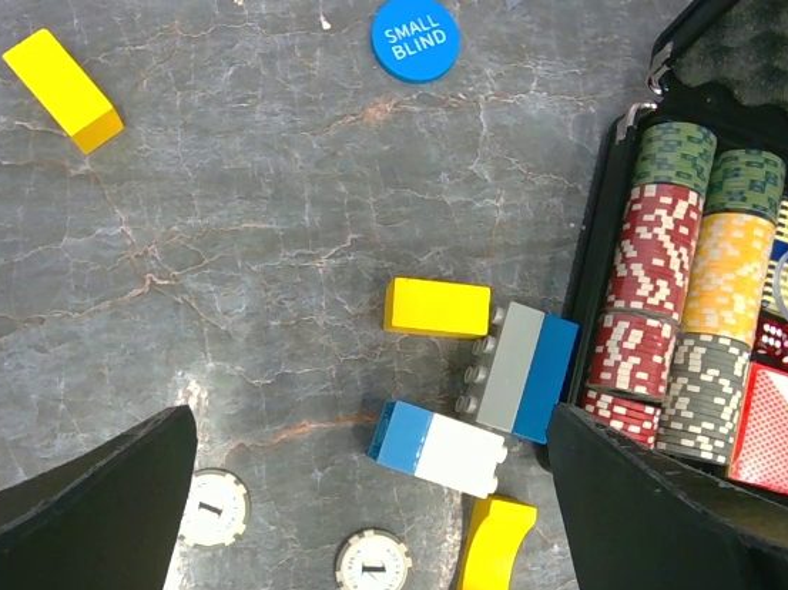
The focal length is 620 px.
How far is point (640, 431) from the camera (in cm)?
30.0
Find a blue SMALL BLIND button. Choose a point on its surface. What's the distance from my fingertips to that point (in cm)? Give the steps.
Where the fingertips would meet: pixel (370, 420), depth ≈ 14.9 cm
Blue SMALL BLIND button: pixel (416, 37), depth ≈ 34.3 cm
Ahead = object depth − fingertip depth = 34.3 − 14.9 = 19.4 cm
Right of the fingertips ≈ 2.3 cm
Down from the fingertips ≈ -19.0 cm
Straight-line distance = √(ahead² + right² + down²) = √(19.4² + 2.3² + (-19.0)²) = 27.3 cm
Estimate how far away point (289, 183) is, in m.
0.330
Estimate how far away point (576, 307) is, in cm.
32.6
